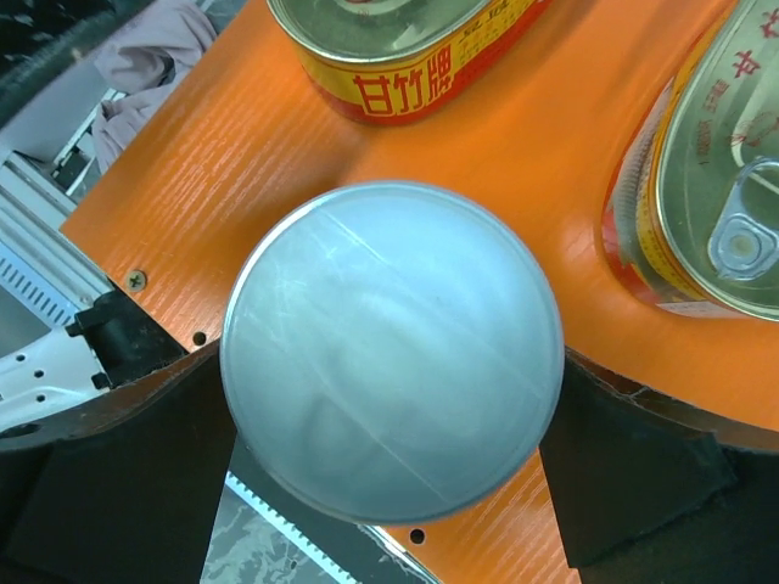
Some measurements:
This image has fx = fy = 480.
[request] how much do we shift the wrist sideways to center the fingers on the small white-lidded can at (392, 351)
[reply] right: 0.2 cm
